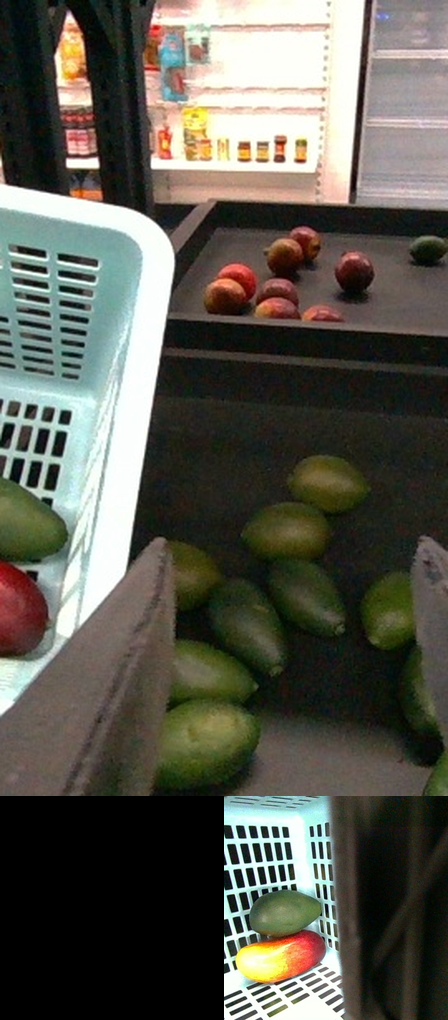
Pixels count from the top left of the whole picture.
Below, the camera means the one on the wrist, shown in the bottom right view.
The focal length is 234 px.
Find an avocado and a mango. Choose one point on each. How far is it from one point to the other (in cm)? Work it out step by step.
Avocado: pixel (285, 912), depth ≈ 27.7 cm
Mango: pixel (281, 956), depth ≈ 28.4 cm
Offset across the image ≈ 5.3 cm
Depth offset = 28.4 − 27.7 = 0.7 cm
Distance = √(offset across the image² + depth offset²) = √(5.3² + 0.7²) = 5.3 cm
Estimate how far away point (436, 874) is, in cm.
6.9
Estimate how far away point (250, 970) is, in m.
0.275
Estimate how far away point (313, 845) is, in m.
0.299
